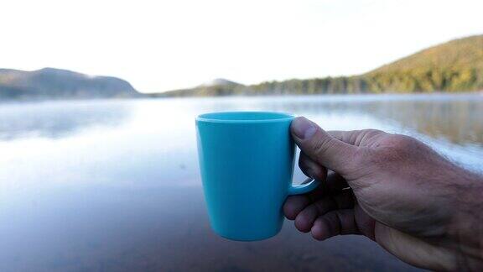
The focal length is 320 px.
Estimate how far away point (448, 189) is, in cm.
24.7
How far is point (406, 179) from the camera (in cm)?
25.4
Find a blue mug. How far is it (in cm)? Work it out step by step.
Position in the image: (246, 172)
Opposite edges: (241, 112), (251, 239)
Apparent size = √((251 − 241)² + (239 − 112)²) = 127 px
Actual size ≈ 10.0 cm
Distance from the camera = focal length × actual size ÷ apparent size = 320 × 10.0 ÷ 127 = 25.2 cm
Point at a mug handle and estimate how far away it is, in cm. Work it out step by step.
Position in the image: (303, 186)
Opposite edges: (288, 192), (319, 181)
Apparent size = √((319 − 288)² + (192 − 181)²) = 33 px
Actual size ≈ 2.8 cm
Distance from the camera = focal length × actual size ÷ apparent size = 320 × 2.8 ÷ 33 = 27.2 cm
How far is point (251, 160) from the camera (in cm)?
24.4
